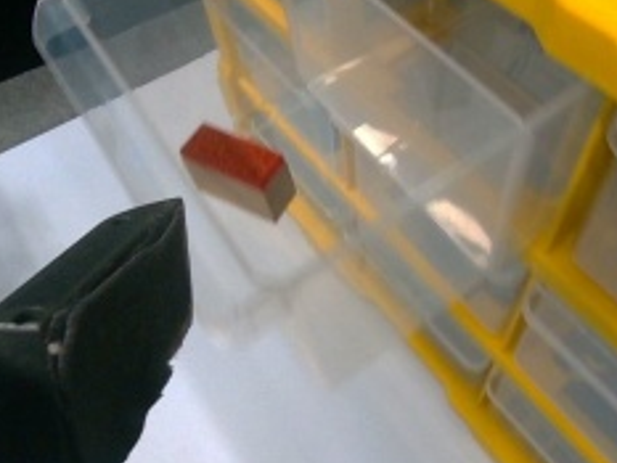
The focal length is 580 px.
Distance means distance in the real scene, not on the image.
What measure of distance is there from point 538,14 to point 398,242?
6.0 centimetres

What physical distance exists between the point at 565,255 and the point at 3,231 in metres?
0.454

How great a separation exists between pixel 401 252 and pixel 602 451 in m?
0.171

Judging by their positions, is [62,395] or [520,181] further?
[520,181]

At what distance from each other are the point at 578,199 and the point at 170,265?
0.125 metres

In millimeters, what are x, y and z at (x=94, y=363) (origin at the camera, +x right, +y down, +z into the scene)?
(-24, 15, 70)

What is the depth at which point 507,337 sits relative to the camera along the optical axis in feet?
0.823

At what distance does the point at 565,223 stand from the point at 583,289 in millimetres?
25

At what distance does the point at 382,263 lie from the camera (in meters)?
0.128

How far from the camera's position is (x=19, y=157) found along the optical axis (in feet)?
1.755

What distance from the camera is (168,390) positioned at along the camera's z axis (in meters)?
0.406

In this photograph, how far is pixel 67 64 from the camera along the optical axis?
165 mm

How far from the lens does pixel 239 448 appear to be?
1.246 feet

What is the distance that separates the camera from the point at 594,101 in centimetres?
12.7

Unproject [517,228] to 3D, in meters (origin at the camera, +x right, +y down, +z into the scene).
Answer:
(0.060, -0.001, 0.161)

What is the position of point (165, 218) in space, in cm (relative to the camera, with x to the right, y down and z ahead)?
(-2.1, -0.2, 8.7)

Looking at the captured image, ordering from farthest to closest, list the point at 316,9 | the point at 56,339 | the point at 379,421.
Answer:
the point at 379,421 → the point at 316,9 → the point at 56,339

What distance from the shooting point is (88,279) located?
0.072 m

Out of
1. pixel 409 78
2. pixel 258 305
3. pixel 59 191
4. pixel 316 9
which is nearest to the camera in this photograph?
pixel 258 305

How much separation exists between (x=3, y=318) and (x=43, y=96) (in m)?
1.502

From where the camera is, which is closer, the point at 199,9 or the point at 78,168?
the point at 199,9

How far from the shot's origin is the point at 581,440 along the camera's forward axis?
243mm

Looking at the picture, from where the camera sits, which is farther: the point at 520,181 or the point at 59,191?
the point at 59,191
